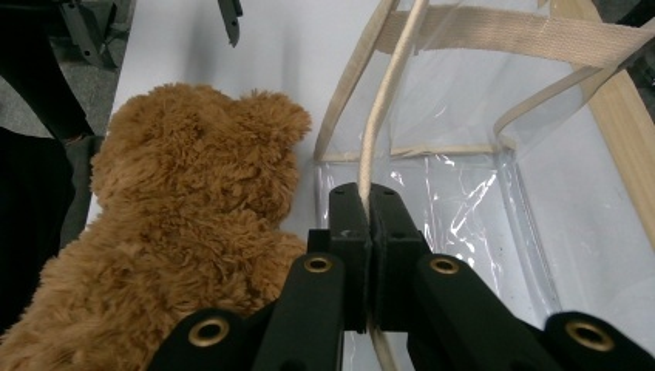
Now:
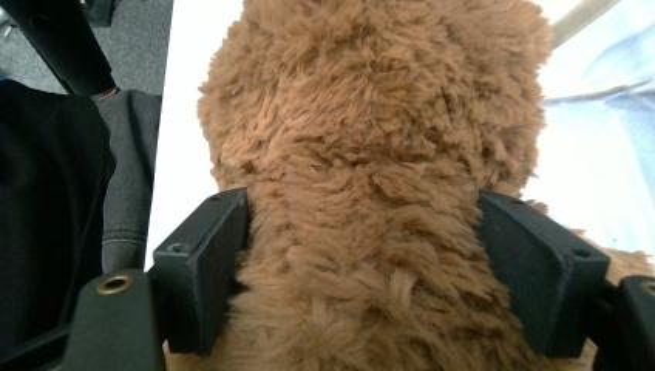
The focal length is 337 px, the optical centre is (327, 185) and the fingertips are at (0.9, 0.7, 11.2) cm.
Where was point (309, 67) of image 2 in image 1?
[136, 163]
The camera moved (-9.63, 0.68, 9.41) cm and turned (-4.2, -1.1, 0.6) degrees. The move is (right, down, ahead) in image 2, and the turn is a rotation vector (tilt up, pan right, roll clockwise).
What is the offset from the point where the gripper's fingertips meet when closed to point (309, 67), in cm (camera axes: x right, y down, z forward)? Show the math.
Same point in image 1: (136, 163)
Lens distortion: small
Corrected for the turn = (136, 163) rotated by (4.2, 1.1, -0.6) degrees = (143, 140)
Parallax in x = 143 - 309 = -166 px
Pixels from centre = 143 - 327 = -184 px
Depth = (focal length * move right - pixels from centre * move ahead) / parallax = (337 * (-9.63) - (-184) * 9.41) / (-166) = (-3245.31 - (-1731.44)) / (-166) = -1513.87 / (-166) = 9.1 cm
Right of the camera = (x - centre x) * depth / focal length = (309 - 327) * 9.1 / 337 = -0.5 cm
Down from the camera = (y - centre y) * depth / focal length = (67 - 185) * 9.1 / 337 = -3.2 cm
From the fingertips = (right, down, depth) - fingertips = (-0.5, -3.2, 9.1) - (0.9, 0.7, 11.2) = (-1.4, -3.9, -2.1) cm
If I closed now, would that point be between the fingertips? no
